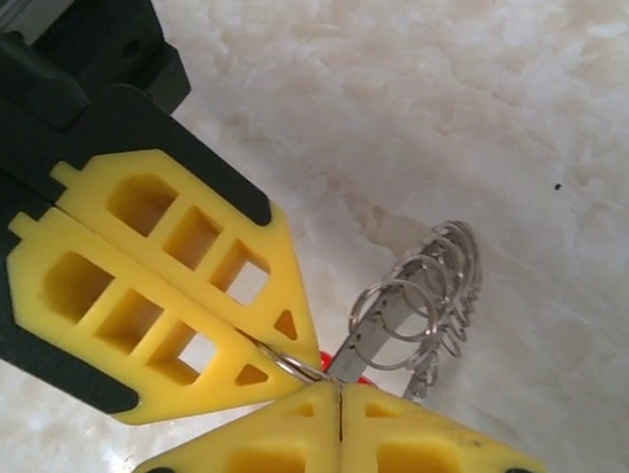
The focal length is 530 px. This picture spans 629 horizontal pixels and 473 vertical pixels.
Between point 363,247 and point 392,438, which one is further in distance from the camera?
point 363,247

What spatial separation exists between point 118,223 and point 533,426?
21.1 cm

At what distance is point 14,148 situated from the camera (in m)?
0.093

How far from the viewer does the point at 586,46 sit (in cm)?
33.1

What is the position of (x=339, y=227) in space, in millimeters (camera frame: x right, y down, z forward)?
(15, -6, 311)

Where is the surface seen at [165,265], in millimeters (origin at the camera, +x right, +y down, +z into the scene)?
(-28, 5, 102)

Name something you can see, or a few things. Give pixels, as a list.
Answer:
- keyring [432, 294]
- red tag [327, 359]

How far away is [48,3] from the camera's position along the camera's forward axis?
0.360 feet

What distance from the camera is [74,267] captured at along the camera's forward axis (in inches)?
3.93

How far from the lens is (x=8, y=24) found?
105 mm

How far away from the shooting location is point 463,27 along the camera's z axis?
366 mm

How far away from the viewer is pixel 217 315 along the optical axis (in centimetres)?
10.6

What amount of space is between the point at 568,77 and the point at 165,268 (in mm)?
311

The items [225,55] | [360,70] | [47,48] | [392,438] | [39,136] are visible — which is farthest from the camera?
[225,55]

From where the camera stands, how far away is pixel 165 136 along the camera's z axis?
0.101m

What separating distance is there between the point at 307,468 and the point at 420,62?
33.7 centimetres

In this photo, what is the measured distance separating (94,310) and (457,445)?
0.222 ft

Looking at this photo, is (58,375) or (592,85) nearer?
(58,375)
